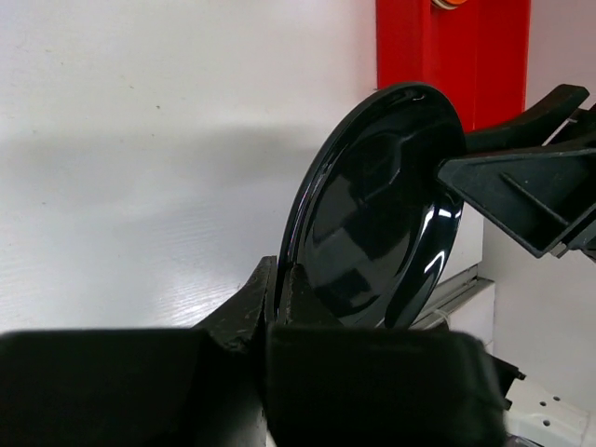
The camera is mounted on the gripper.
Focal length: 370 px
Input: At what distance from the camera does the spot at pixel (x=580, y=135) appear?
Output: The spot at pixel (x=580, y=135) sits about 224mm away.
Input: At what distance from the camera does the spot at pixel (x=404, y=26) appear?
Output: The spot at pixel (x=404, y=26) sits about 407mm away.
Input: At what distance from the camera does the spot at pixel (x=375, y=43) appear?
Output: The spot at pixel (x=375, y=43) sits about 448mm away.
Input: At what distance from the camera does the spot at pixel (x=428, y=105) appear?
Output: The spot at pixel (x=428, y=105) sits about 179mm away.
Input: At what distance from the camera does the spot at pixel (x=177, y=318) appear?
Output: The spot at pixel (x=177, y=318) sits about 323mm away.
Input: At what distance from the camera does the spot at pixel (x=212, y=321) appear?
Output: The spot at pixel (x=212, y=321) sits about 83mm away.
